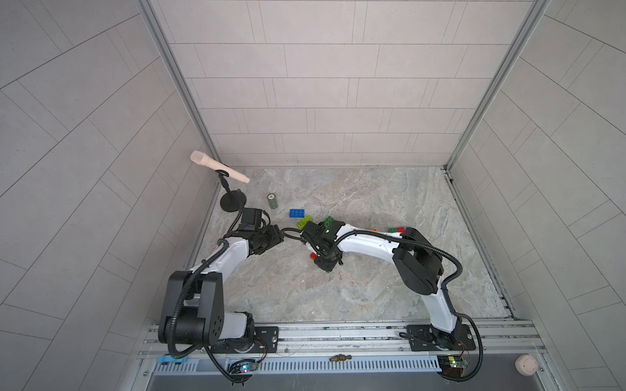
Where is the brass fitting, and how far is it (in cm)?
(341, 357), 69.7 cm
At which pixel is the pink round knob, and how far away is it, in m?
(526, 365), 0.674 m
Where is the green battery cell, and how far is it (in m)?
(272, 198), 1.012 m
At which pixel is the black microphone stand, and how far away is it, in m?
(233, 201), 1.059 m
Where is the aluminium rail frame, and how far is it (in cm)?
(371, 348), 72.8 cm
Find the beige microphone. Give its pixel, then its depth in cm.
(198, 156), 84.4 cm
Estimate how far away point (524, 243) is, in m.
0.790
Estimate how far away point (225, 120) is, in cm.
103.0
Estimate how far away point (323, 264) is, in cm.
79.1
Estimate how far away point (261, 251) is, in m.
0.809
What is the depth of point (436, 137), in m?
1.118
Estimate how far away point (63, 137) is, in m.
0.517
